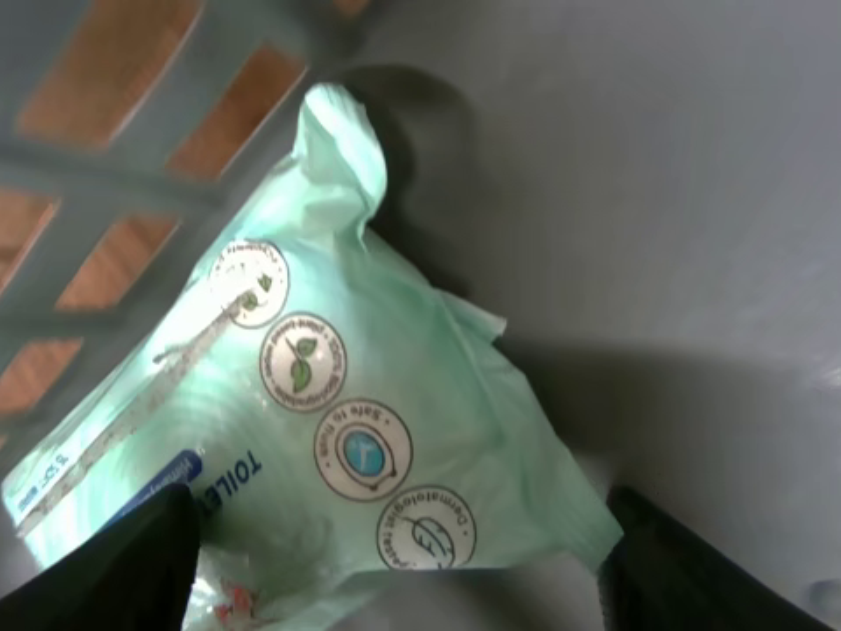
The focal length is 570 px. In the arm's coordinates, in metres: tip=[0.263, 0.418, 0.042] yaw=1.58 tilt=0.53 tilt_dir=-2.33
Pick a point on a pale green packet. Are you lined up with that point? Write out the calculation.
Pale green packet: pixel (340, 418)
Going straight down, the gripper lands at: (385, 519)
Gap right in the picture ≈ -0.002 m
Gap up in the picture ≈ 0.021 m
Picture right, in the arm's axes = (cos(yaw), sin(yaw)) = (cos(1.58), sin(1.58)) = (-0.009, 1.000)
Picture up, in the arm's axes = (-sin(yaw), cos(yaw)) = (-1.000, -0.009)
Move = gap right * picture right + gap up * picture up = -0.002 * (-0.009, 1.000) + 0.021 * (-1.000, -0.009) = (-0.021, -0.002) m
New position = tip + move = (0.263, 0.418) + (-0.021, -0.002) = (0.242, 0.416) m
Distance to move = sqrt((-0.021)^2 + (-0.002)^2) = 0.021 m
Lined up (within 0.02 m)? 0.021 >= 0.02, so no
